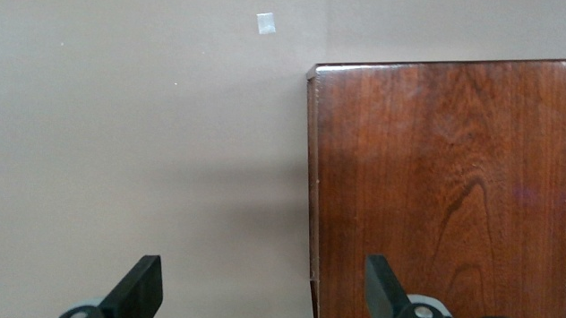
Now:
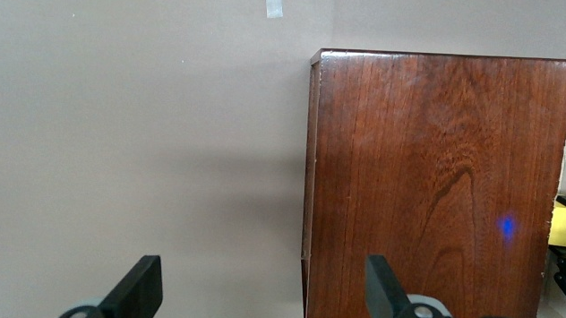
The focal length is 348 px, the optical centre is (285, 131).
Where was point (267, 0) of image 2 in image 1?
[258, 16]
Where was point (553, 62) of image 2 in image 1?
[559, 62]
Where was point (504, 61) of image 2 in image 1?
[509, 65]
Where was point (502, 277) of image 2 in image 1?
[525, 292]
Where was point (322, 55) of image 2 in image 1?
[318, 70]
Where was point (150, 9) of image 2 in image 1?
[140, 33]
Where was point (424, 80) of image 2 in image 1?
[426, 89]
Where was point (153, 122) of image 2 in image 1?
[149, 147]
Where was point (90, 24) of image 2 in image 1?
[79, 52]
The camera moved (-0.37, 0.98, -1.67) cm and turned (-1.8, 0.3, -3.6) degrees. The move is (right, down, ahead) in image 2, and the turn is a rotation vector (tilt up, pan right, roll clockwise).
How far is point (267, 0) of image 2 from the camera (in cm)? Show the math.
Match in image 1: (258, 16)
Lens distortion: small
With the camera's turn undone = (258, 16) rotated by (1.8, -0.3, 3.6) degrees = (264, 2)
Disparity in x = 264 - 267 = -3 px, too small to triangulate
Depth by eye ≈ 53.0 cm
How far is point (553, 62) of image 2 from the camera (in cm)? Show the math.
Match in image 1: (559, 62)
Lens distortion: small
With the camera's turn undone = (559, 62) rotated by (1.8, -0.3, 3.6) degrees = (562, 68)
Disparity in x = 562 - 553 = 9 px, too small to triangulate
Depth by eye ≈ 34.0 cm
